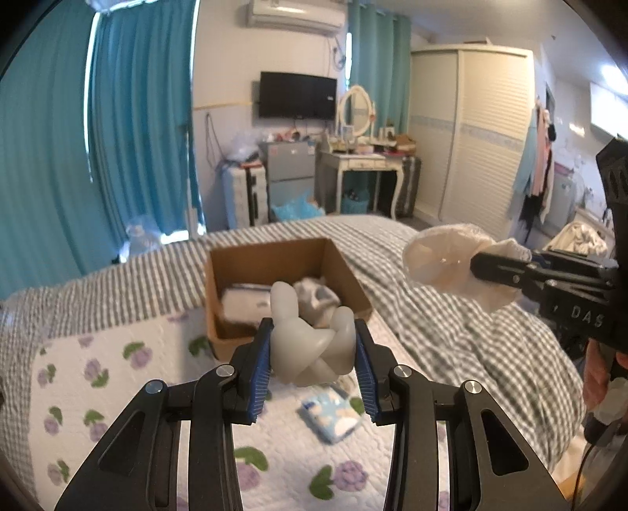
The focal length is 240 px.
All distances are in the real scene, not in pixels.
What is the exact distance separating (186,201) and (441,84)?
2.708 m

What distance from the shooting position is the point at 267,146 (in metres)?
1.583

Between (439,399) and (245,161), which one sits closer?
(439,399)

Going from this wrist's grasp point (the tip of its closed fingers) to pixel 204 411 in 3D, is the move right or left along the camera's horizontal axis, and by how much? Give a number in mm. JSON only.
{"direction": "left", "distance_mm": 32}

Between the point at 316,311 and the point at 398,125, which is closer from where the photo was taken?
the point at 316,311

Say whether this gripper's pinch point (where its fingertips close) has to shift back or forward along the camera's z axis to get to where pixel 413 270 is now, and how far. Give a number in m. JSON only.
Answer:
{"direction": "forward", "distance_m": 0.036}

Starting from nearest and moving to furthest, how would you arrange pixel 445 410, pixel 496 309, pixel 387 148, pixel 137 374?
pixel 445 410
pixel 496 309
pixel 137 374
pixel 387 148

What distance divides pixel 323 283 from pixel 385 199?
2234mm

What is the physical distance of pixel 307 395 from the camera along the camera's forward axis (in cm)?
31.1

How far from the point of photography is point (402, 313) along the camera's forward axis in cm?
43.7

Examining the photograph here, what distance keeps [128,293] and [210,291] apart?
264mm

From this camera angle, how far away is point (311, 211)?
158.2 cm

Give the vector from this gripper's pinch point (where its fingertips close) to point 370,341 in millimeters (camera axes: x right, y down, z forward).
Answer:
(25, -2, -35)

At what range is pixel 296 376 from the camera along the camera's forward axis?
0.094m

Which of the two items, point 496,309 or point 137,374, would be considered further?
point 137,374

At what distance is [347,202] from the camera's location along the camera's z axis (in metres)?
2.098

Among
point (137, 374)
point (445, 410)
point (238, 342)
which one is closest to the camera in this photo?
point (445, 410)

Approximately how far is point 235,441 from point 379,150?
2.342 m

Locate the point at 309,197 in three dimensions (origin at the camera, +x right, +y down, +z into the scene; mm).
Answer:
(-16, -541, 1930)

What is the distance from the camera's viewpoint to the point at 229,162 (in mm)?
1668

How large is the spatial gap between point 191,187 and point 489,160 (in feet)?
8.619

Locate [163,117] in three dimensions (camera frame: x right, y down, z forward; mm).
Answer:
(-1197, -1190, 1424)

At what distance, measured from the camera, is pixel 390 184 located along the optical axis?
229.9cm

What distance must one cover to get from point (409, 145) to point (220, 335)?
2400 mm

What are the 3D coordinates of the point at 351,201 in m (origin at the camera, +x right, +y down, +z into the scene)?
(0.361, -0.558, 2.101)

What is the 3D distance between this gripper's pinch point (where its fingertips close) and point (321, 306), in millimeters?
239

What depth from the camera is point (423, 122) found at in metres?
2.081
